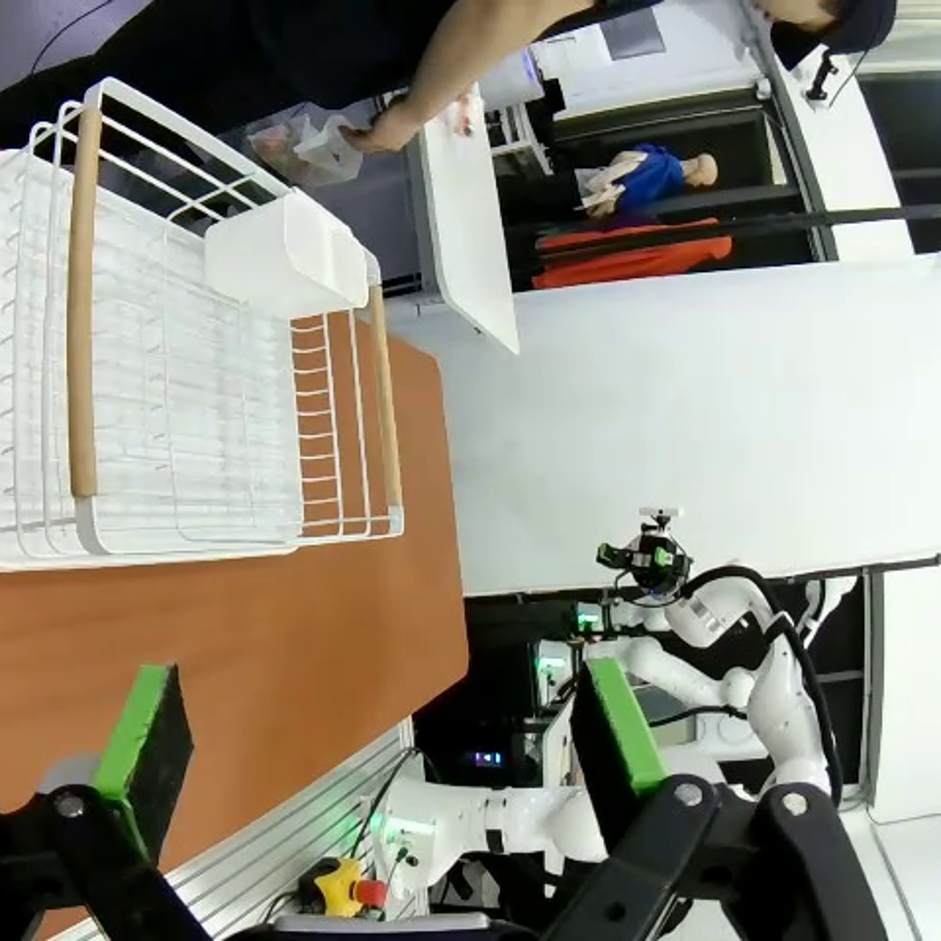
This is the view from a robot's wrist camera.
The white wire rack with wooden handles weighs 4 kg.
Query: the thing near (x=289, y=255), width
Answer in a sentence.
Result: The thing near (x=289, y=255) measures 0.162 metres across.
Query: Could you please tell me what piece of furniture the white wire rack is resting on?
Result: The white wire rack is on a table with an orange-brown top.
Query: What distance is the rack near (x=169, y=353) from the camera at? Answer in a sentence.
Result: In this image, the depth of the rack near (x=169, y=353) is roughly 0.624 metres.
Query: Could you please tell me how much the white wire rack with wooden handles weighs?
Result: The white wire rack weighs 4 kg.
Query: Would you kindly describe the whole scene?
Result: A gripper with green and black fingers is over an orange-brown table that holds a white wire rack with wooden handles. White robot arms stand nearby, along with a yellow device that has a red button. A person in dark clothing is reaching towards some clear plastic, and the view appears turned on its side.
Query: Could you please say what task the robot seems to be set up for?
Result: Possibly handling items at a dish rack.
